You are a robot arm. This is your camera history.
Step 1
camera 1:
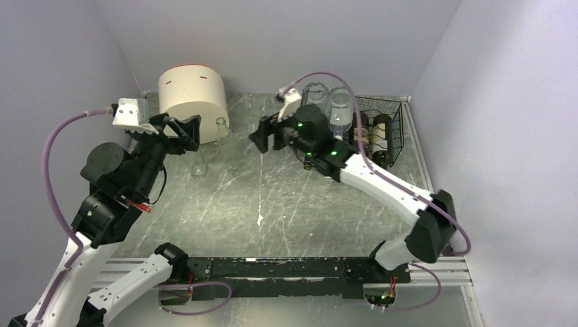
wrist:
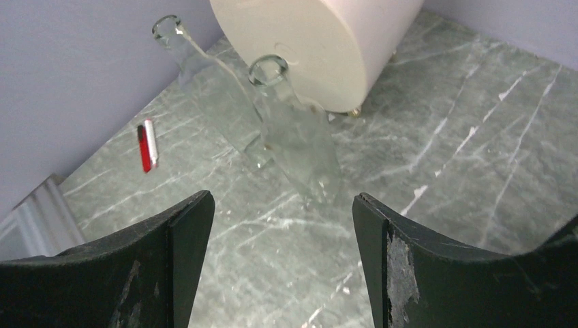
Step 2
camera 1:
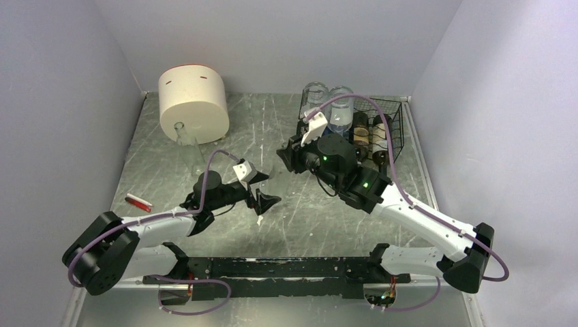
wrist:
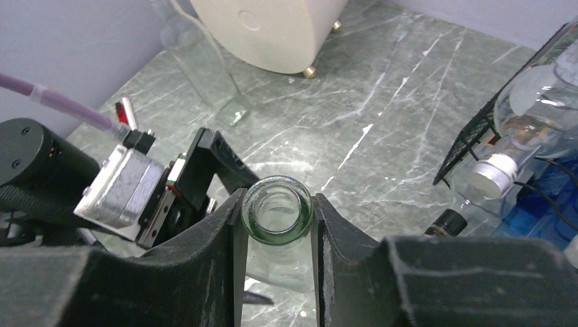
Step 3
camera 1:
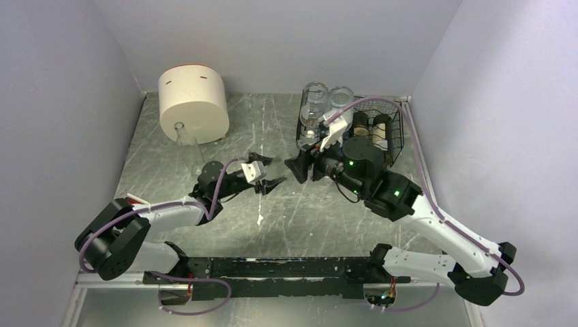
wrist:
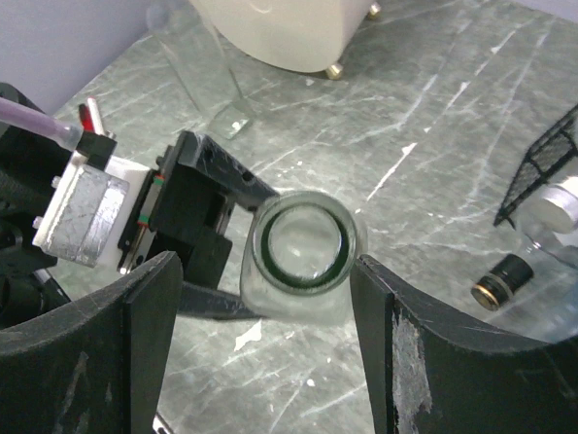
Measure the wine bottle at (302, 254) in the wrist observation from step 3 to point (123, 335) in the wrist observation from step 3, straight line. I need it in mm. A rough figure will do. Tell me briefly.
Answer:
I get 119 mm.
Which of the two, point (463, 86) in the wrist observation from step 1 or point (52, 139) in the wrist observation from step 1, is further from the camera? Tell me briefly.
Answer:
Point (52, 139) in the wrist observation from step 1 is farther.
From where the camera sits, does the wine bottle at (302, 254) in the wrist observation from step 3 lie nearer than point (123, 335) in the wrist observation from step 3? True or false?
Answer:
False
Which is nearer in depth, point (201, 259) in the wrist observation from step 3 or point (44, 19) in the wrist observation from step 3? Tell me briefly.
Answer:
Should be point (201, 259) in the wrist observation from step 3.
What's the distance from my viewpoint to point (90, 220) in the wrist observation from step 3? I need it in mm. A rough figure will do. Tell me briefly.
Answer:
Point (90, 220) in the wrist observation from step 3 sits about 189 mm away.
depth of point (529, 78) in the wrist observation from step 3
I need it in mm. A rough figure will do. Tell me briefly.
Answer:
532 mm or so.
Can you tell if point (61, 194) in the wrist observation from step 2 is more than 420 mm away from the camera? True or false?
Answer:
False
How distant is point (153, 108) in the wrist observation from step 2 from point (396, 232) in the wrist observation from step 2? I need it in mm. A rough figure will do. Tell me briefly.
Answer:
Around 513 mm, point to point.
